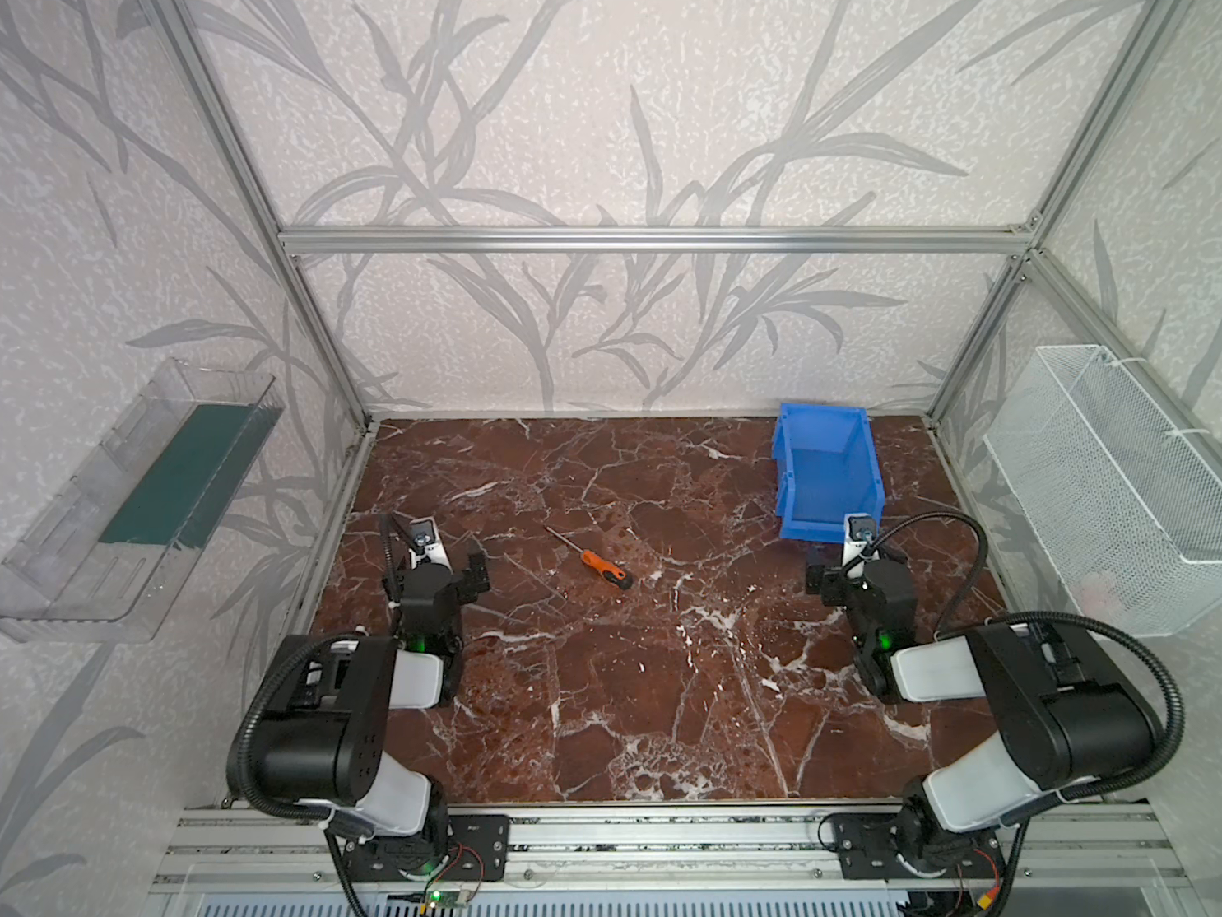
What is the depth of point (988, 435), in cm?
93.7
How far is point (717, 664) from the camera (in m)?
0.911
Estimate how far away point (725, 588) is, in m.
0.991
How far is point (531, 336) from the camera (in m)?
1.131
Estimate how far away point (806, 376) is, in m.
1.216
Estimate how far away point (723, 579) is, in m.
1.001
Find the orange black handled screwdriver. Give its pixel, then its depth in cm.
(608, 570), 97.9 cm
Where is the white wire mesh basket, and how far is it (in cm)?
(1133, 527), 65.6 cm
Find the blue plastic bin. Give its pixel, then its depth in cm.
(825, 466), 114.8 cm
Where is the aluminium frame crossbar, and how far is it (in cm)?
(1010, 240), 96.0 cm
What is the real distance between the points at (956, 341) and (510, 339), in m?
0.844
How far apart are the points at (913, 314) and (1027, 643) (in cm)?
73.3
